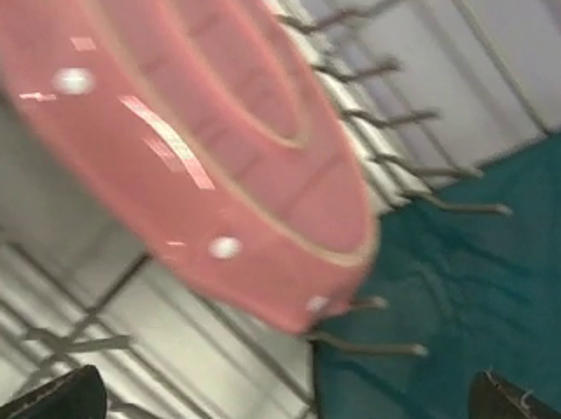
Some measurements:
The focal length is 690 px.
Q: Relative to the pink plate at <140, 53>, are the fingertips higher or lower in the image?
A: lower
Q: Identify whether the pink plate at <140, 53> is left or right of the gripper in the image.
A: left
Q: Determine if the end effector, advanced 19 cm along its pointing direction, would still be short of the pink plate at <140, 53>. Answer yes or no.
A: no
